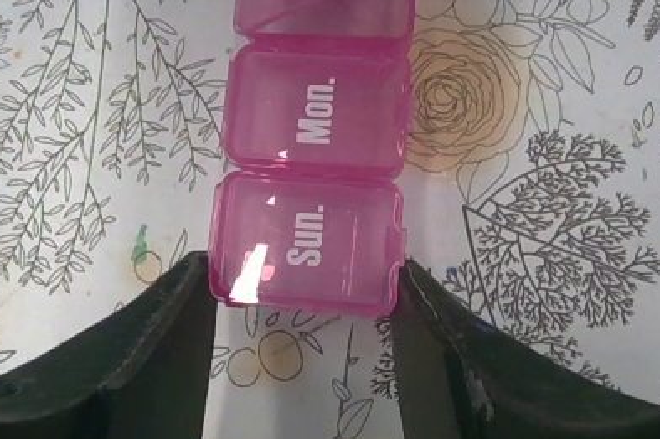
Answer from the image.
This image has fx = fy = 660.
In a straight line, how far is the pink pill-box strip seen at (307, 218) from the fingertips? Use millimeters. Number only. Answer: 21
